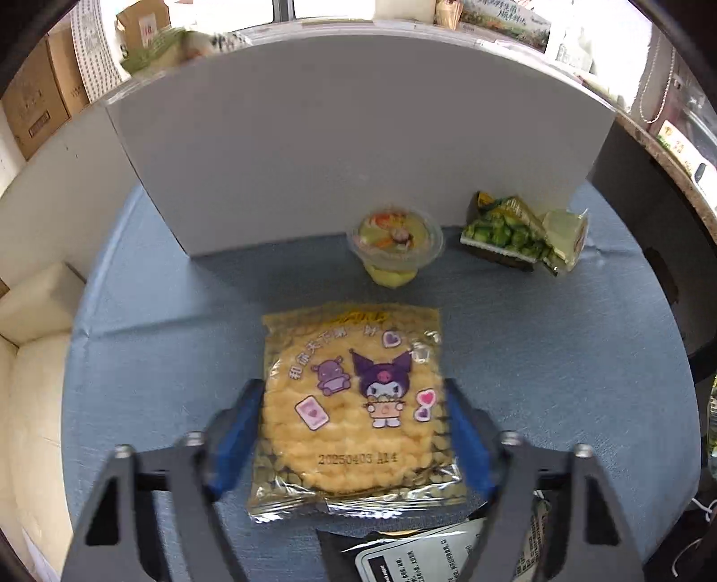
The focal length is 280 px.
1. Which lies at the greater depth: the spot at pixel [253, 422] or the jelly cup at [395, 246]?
I think the jelly cup at [395, 246].
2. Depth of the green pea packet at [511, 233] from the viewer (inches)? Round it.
Approximately 5 in.
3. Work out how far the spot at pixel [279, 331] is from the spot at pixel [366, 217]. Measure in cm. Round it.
roughly 7 cm
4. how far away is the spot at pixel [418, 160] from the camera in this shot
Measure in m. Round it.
Looks like 0.12 m.
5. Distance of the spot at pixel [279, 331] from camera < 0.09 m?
nope
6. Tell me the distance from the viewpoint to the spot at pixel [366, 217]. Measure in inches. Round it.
I'd say 5 in.
